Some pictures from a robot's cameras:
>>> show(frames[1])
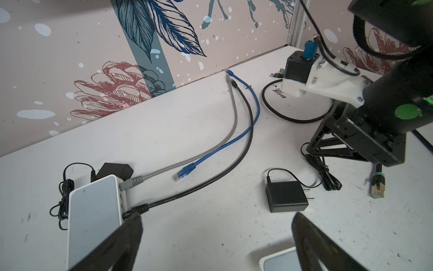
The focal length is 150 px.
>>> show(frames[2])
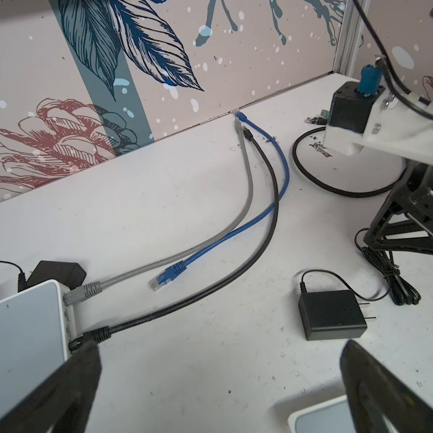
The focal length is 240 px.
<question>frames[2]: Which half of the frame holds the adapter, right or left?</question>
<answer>right</answer>
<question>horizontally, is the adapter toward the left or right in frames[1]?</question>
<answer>right</answer>
